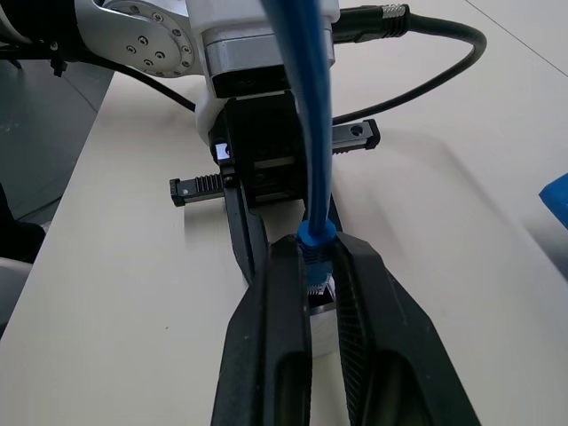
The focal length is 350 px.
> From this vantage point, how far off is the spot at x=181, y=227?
roughly 0.201 metres
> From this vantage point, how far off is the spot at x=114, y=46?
roughly 0.228 metres
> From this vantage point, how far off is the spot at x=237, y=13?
roughly 0.112 metres
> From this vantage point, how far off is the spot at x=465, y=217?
roughly 0.210 metres
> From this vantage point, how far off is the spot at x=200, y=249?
roughly 0.190 metres
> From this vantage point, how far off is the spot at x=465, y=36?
roughly 0.166 metres
